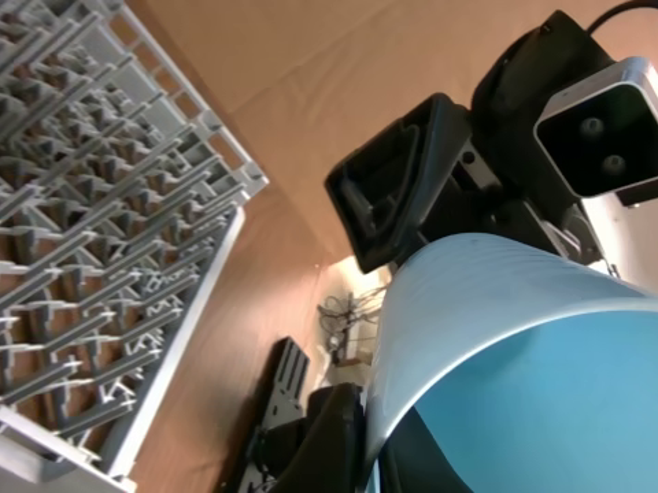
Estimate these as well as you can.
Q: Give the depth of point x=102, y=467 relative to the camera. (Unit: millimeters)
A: 396 mm
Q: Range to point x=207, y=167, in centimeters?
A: 65.4 cm
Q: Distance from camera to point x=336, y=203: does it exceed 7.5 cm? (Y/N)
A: Y
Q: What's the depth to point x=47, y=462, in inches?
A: 12.7 in
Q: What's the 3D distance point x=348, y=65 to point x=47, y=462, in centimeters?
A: 74.4 cm
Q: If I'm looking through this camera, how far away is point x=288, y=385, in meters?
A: 0.658 m
